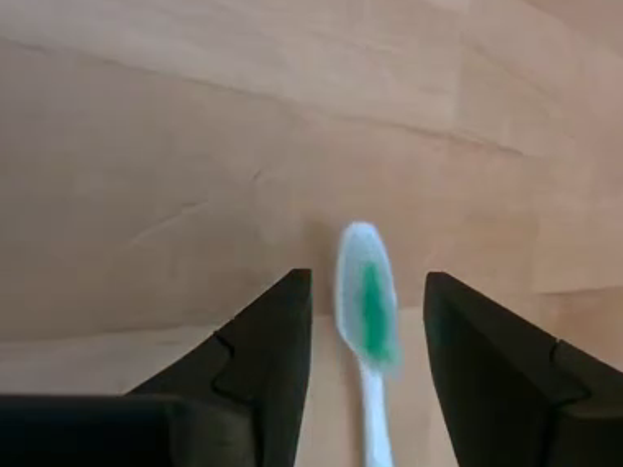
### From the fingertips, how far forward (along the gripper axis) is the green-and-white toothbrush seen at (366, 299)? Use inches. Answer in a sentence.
Along the gripper's pointing direction, the green-and-white toothbrush seen at (366, 299) lies ahead of the fingertips by 0.6 in.

